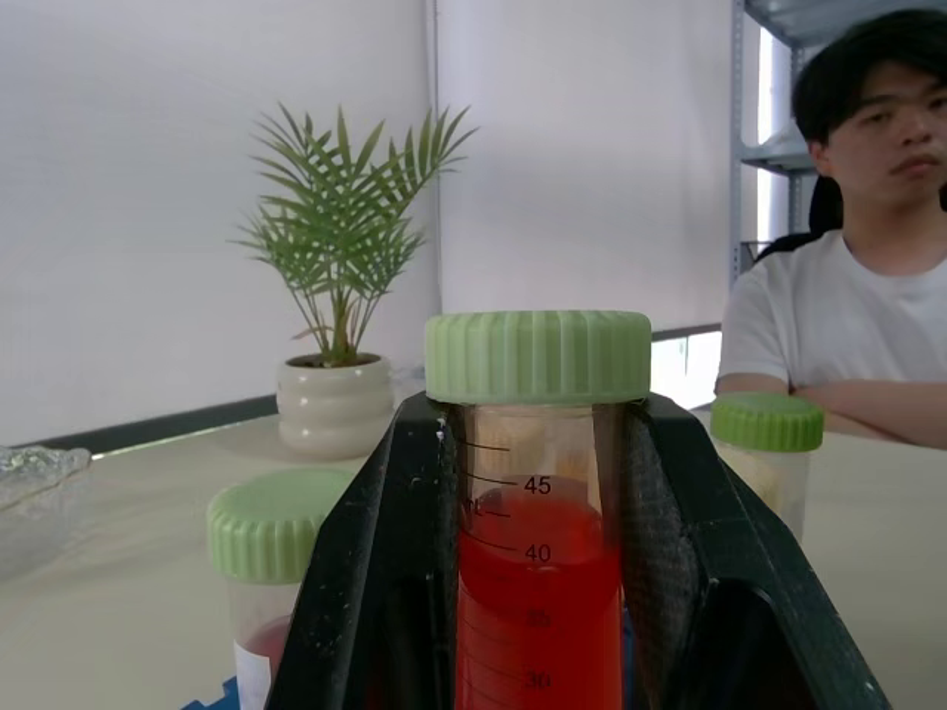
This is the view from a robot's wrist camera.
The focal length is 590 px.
Question: Taking x as the pixel column, increasing rightward, which object would argmin over x return: the green cap at (505, 355) or the potted palm?
A: the green cap
B: the potted palm
Answer: B

Question: With a depth crop keeping only points closer than some threshold, which of the green cap at (505, 355) or the potted palm could be kept while the other is removed?
A: the green cap
B: the potted palm
Answer: A

Question: Would moving the gripper leftward in the image take it from the green cap at (505, 355) toward the potted palm?
A: no
B: yes
Answer: B

Question: Treating the image as a 2D array with row 0 at the bottom, is the green cap at (505, 355) in a lower-numbered row than the potted palm?
A: yes
B: no
Answer: A

Question: The white shirt at (814, 318) would vanish from the frame earliest under a pan in which direction, left or right?
A: right
B: left
Answer: B

Question: Compared with the green cap at (505, 355), does the potted palm have more room between it and the photo's bottom edge?
A: yes
B: no
Answer: A

